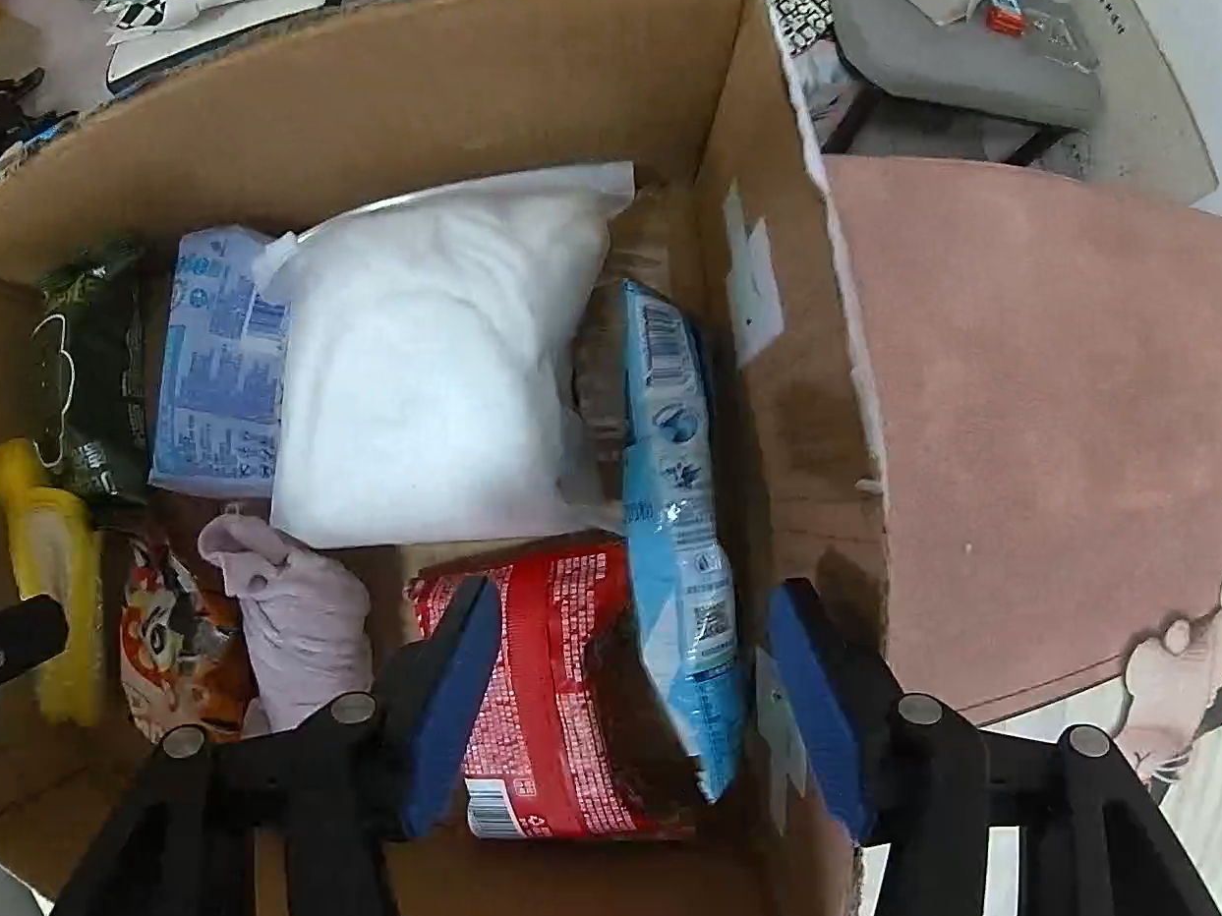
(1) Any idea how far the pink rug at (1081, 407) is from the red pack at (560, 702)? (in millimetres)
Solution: Best guess: 245 mm.
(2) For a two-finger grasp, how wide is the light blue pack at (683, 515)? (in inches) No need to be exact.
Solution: It's about 1 in across.
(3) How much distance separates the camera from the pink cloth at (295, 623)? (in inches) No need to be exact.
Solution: Somewhere near 6 in.
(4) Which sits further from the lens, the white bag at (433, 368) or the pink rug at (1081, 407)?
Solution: Probably the pink rug.
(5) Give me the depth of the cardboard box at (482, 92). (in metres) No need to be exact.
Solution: Depth: 0.14 m.
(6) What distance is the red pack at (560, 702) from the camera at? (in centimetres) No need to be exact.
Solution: Estimated at 16 cm.
